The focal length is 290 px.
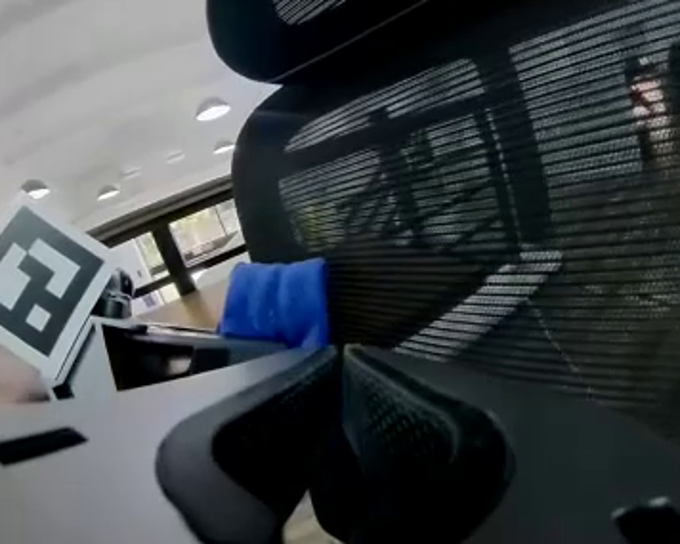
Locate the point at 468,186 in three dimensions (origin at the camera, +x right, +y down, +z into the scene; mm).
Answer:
(65, -41, 133)

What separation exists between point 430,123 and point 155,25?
4.629 m

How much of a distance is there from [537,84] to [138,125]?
22.098 ft

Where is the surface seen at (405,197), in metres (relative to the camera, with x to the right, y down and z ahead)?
(0.038, -0.042, 0.159)

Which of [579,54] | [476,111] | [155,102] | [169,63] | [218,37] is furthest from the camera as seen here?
[155,102]

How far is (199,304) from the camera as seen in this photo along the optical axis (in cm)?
72.5

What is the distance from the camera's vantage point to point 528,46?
8.8 cm

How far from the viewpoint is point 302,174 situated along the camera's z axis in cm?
20.5

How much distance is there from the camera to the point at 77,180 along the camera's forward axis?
4857mm

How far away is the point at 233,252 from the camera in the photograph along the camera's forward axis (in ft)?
3.108

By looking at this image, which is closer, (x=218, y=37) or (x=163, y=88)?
(x=218, y=37)

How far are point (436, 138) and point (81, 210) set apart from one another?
27.178 feet

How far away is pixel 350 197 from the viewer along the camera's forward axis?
0.185 meters

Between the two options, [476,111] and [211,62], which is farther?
[211,62]

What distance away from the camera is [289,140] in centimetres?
20.2

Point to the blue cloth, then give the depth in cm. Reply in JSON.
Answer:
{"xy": [279, 302], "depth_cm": 19.7}

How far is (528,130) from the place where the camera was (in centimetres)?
10.5

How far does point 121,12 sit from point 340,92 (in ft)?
14.062
